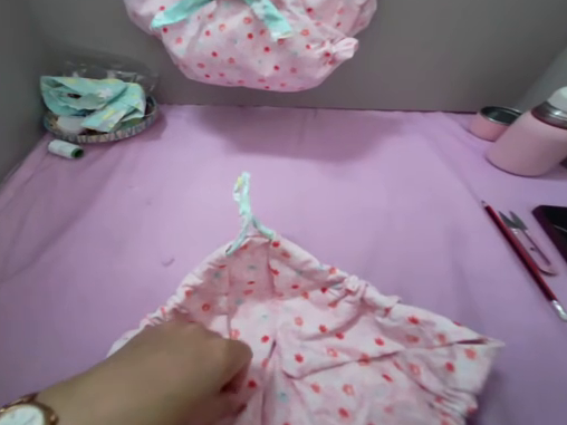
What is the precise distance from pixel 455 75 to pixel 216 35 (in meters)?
0.47

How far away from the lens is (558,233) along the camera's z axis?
0.47 meters

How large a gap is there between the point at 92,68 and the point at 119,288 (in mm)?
457

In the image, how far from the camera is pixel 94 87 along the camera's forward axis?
442mm

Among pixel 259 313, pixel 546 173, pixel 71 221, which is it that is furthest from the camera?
pixel 546 173

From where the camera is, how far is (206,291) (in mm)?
319

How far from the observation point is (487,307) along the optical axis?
39.1 centimetres

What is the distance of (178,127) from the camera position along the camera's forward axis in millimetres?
540

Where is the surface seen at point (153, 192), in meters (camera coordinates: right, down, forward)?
(-0.168, -0.033, 0.434)

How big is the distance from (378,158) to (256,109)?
23.8 centimetres

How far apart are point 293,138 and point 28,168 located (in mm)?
400

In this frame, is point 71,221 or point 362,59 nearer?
point 71,221

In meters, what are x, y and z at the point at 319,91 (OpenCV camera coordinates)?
(0.068, -0.288, 0.598)

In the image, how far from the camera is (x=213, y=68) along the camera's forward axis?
14.35 inches

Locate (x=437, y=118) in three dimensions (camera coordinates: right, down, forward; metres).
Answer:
(0.271, -0.222, 0.626)

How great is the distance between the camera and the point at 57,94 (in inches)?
17.39

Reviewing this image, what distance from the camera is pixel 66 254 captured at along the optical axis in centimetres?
36.9

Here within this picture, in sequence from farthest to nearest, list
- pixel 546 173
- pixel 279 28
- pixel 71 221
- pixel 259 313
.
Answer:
pixel 546 173 → pixel 71 221 → pixel 259 313 → pixel 279 28

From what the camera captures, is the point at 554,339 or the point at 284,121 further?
the point at 284,121

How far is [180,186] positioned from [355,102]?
1.265ft

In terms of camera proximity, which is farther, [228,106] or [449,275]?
[228,106]

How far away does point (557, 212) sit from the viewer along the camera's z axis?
48.9 centimetres

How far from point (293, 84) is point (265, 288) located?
0.30 meters
